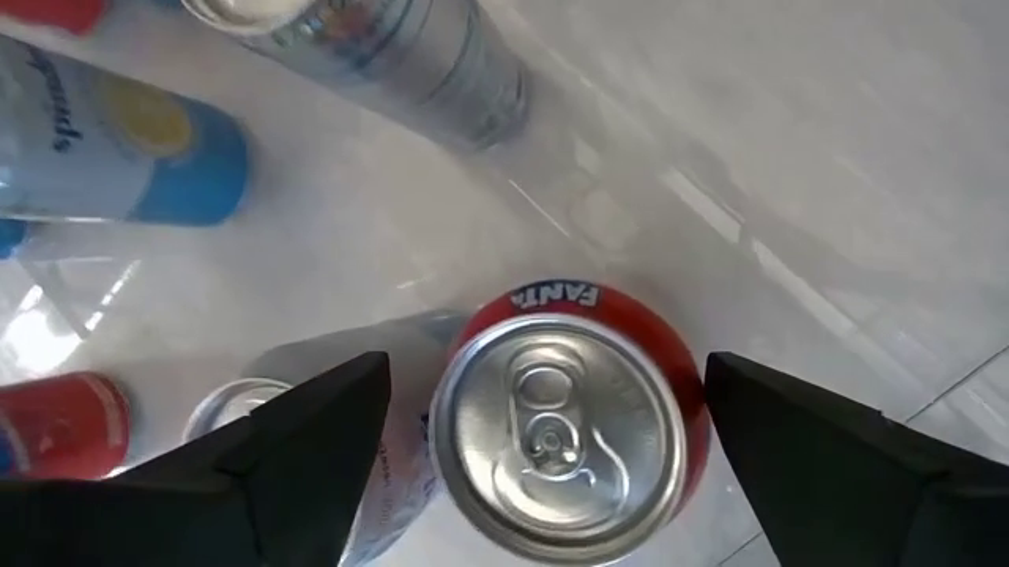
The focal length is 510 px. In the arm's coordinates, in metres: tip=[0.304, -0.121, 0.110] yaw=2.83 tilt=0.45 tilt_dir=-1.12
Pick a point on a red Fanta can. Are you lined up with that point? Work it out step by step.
Red Fanta can: pixel (562, 418)
Going straight down, the gripper lands at: (555, 376)
Error right in the image ≈ 0.001 m
Error up in the image ≈ -0.009 m
Image right, in the arm's axes = (cos(yaw), sin(yaw)) = (cos(2.83), sin(2.83)) = (-0.952, 0.307)
Image up, in the arm's axes = (-sin(yaw), cos(yaw)) = (-0.307, -0.952)
Move = error right * image right + error up * image up = 0.001 * (-0.952, 0.307) + (-0.009) * (-0.307, -0.952) = (0.002, 0.009) m
Goal = tip + move = (0.304, -0.121) + (0.002, 0.009) = (0.306, -0.112) m
Distance to move = sqrt(0.002^2 + 0.009^2) = 0.009 m
Lined up (within 0.02 m)? 0.009 < 0.02, so yes
